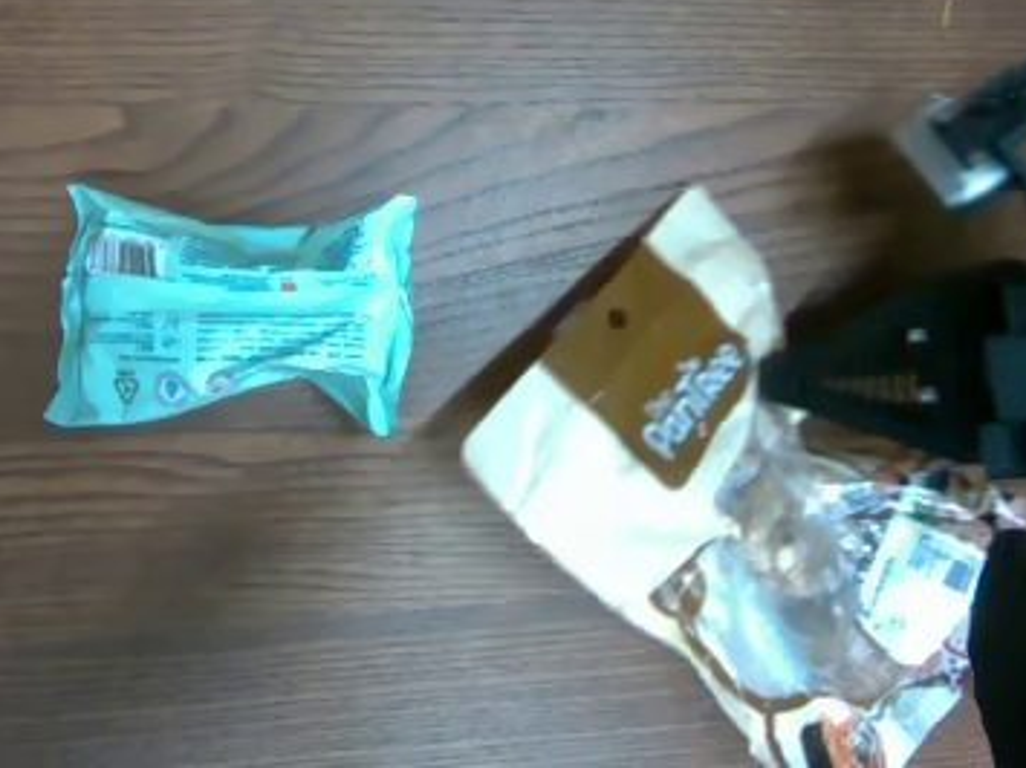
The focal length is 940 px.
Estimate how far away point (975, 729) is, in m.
0.09
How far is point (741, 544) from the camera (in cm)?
37.4
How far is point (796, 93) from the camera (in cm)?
39.4
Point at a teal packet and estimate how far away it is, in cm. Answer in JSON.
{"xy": [232, 310], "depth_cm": 32.0}
